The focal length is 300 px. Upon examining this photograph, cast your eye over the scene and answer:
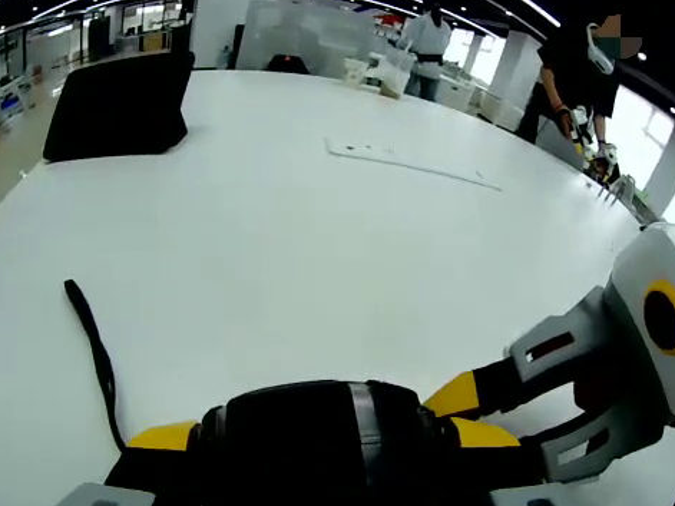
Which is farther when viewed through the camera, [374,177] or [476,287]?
[374,177]

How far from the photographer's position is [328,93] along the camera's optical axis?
0.70 metres

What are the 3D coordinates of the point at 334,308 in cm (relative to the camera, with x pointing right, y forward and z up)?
(-0.2, 21.5, -4.0)

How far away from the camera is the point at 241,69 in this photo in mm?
883

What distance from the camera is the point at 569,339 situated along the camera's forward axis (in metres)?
0.12

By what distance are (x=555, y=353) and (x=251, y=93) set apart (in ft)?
2.29

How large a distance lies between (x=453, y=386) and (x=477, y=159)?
22.31 inches

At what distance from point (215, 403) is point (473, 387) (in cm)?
14.3

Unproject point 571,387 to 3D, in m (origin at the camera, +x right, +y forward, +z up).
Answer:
(0.220, 0.198, -0.117)

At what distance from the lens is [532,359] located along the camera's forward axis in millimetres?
127

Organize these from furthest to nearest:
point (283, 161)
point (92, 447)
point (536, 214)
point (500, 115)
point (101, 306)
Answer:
point (500, 115) > point (536, 214) > point (283, 161) > point (101, 306) > point (92, 447)

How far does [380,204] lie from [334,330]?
0.18 meters

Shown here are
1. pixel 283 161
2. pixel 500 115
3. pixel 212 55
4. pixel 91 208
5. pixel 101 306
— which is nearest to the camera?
pixel 101 306

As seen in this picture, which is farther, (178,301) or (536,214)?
(536,214)

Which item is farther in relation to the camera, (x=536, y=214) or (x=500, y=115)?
(x=500, y=115)

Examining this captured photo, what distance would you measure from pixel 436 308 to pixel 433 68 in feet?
9.27

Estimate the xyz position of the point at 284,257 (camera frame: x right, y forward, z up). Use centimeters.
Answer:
(-4.3, 24.3, -0.3)

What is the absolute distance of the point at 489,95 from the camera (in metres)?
4.49

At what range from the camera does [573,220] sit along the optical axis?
527 millimetres

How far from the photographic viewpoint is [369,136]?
495 millimetres

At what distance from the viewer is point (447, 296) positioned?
9.79 inches

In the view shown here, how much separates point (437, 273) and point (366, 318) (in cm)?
9.4

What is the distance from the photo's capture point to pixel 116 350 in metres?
0.15
